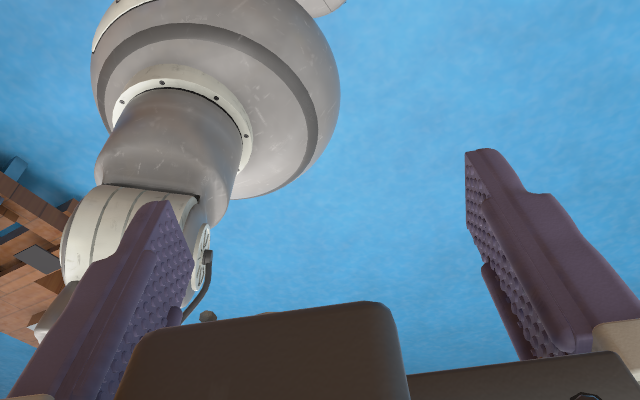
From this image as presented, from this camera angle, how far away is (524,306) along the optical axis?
110mm

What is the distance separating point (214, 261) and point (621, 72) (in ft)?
6.89

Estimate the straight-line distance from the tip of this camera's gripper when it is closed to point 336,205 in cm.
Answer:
212.1

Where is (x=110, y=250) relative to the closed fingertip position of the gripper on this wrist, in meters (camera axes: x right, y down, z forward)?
(-0.176, 0.039, 0.240)

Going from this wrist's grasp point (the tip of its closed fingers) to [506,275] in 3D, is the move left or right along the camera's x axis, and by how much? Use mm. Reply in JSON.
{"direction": "right", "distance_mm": 47}

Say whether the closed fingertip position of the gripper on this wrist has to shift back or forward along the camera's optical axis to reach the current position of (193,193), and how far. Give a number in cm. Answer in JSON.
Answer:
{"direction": "forward", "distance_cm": 31.2}

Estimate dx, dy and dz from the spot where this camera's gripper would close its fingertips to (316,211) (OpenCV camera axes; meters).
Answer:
(-0.017, 0.052, 2.160)

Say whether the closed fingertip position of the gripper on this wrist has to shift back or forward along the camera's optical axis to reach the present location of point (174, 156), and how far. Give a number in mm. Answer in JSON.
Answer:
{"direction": "forward", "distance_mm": 314}

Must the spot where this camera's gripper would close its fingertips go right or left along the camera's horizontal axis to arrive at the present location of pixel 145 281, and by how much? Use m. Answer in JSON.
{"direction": "left", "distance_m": 0.046}

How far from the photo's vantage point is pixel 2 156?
7.075 feet

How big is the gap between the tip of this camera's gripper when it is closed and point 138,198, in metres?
0.32

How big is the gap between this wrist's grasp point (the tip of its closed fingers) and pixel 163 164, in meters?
0.35

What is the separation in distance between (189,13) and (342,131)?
1.45 m

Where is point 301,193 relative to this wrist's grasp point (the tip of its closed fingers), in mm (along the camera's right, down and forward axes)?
(-87, -34, 2071)

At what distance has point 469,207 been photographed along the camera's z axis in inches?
5.93

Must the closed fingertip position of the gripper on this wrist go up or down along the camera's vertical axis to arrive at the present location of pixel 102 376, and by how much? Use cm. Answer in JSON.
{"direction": "down", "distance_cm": 3.3}

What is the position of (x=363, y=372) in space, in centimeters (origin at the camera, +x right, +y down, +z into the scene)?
(0.4, 1.7, 4.7)

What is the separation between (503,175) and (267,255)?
8.279 ft

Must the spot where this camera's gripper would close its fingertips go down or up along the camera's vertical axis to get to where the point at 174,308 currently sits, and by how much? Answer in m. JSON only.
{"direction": "down", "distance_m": 0.029}

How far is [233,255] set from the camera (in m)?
2.63
